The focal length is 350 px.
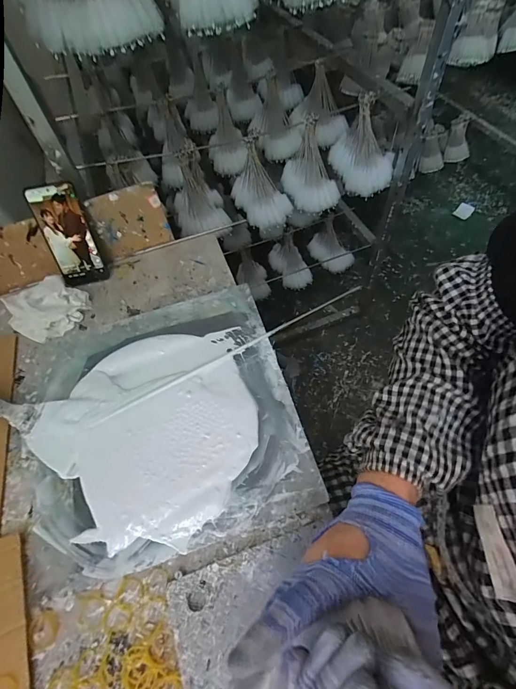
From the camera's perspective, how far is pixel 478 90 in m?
1.901

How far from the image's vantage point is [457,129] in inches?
50.86

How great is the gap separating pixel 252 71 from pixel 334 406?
3.730 ft

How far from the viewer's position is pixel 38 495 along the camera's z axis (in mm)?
423

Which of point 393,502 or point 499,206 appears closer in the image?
point 393,502

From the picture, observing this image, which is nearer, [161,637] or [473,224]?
[161,637]

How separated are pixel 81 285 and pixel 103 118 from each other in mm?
467

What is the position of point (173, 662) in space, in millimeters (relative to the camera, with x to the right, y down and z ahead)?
(-81, 307, 334)

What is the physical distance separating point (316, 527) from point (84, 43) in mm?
688

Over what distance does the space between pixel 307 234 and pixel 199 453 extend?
1.041m

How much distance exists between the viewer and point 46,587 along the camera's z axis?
1.219ft

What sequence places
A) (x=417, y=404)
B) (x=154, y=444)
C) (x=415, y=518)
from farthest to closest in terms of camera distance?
(x=154, y=444) → (x=417, y=404) → (x=415, y=518)

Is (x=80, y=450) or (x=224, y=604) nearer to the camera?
(x=224, y=604)

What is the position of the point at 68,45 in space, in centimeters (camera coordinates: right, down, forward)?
(-26.0, -41.0, 47.5)

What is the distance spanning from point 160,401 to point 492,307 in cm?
39.1

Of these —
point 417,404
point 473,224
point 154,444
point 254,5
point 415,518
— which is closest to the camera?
point 415,518

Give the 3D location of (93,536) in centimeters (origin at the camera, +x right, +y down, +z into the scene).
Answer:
(-18.7, 21.8, 39.3)

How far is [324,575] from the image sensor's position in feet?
0.767

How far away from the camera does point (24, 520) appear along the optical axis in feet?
1.345

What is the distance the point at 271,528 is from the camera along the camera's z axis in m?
0.390

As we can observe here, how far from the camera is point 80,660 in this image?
343mm

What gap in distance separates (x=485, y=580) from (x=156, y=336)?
18.24 inches

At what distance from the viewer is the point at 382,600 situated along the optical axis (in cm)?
23.5
